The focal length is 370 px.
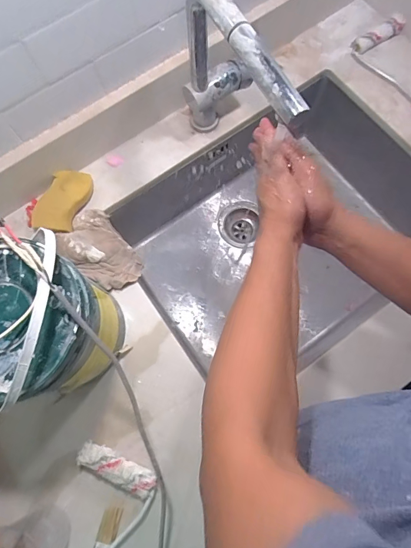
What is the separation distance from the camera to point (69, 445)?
552 millimetres

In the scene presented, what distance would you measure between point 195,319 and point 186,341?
49 millimetres

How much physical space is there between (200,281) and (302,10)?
1.878ft

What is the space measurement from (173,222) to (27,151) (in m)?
0.371

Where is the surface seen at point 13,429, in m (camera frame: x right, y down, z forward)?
(-0.285, 0.230, 0.551)

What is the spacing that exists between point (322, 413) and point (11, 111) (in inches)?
21.96

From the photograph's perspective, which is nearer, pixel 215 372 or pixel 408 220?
pixel 215 372

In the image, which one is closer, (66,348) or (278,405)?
(278,405)

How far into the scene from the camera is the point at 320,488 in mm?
221

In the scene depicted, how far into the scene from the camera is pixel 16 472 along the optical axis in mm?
541

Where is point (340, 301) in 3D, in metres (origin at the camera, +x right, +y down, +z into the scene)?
(0.296, 0.058, 0.812)

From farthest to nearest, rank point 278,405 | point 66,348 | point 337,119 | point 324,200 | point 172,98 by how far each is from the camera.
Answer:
point 337,119
point 172,98
point 324,200
point 66,348
point 278,405

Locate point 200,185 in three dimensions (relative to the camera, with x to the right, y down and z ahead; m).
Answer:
(-0.010, -0.175, 0.712)

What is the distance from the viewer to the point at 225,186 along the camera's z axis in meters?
0.882

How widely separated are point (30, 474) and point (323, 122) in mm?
848

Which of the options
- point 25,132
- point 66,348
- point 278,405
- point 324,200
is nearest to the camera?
point 278,405

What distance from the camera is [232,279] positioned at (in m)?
0.834

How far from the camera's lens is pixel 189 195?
2.510 feet

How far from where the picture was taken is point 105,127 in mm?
640

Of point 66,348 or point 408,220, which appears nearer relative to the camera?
point 66,348

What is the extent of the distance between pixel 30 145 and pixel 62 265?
0.913 feet

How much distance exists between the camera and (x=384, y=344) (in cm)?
58.0

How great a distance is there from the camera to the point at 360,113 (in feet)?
2.280
